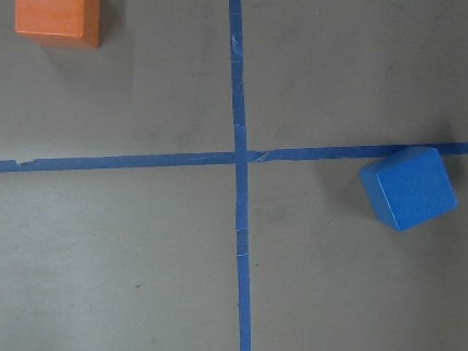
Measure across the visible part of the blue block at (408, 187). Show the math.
Real size ≈ 6.2 cm
Edges: (370, 203), (445, 172)
Size in the image = √((445 - 370)² + (203 - 172)²) = 81 px
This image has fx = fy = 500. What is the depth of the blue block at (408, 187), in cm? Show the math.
Distance = focal length · real size / size in the image = 500 · 6.2 / 81 = 38.3 cm
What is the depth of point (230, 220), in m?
0.433
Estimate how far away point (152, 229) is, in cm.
43.6
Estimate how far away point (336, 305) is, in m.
0.446
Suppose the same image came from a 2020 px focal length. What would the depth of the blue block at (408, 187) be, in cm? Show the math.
Distance = focal length · real size / size in the image = 2020 · 6.2 / 81 = 154.6 cm
